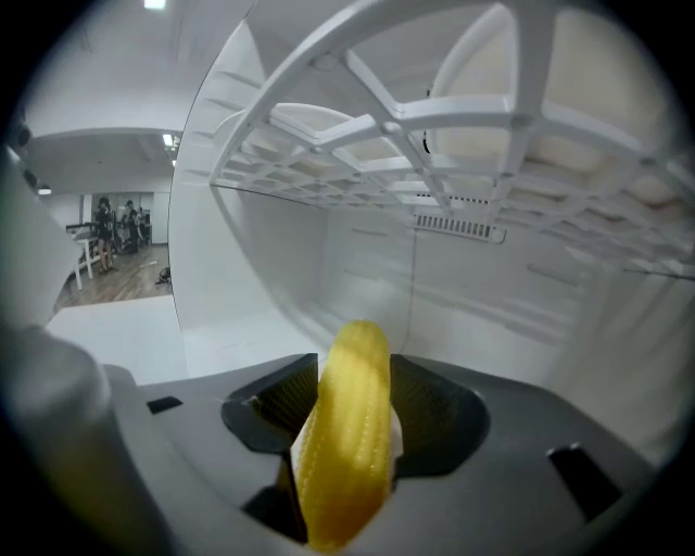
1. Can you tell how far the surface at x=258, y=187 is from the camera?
I'd estimate 5.5 in.
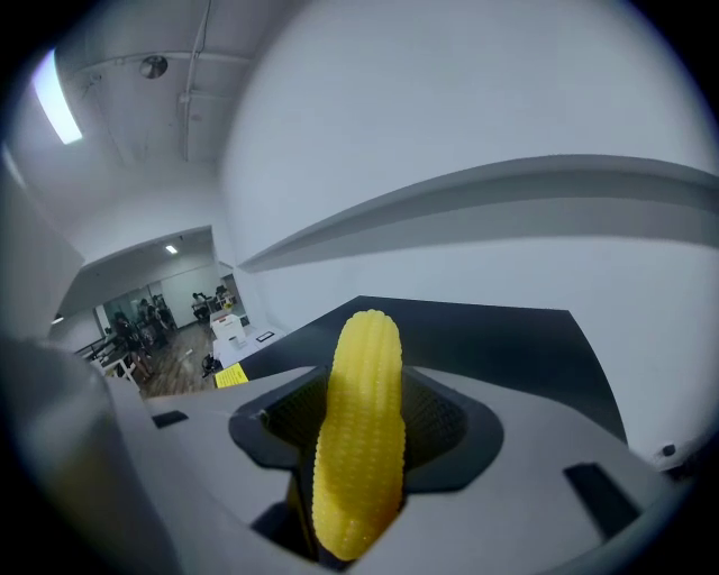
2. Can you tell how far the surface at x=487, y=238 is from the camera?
I'd estimate 15.4 in.
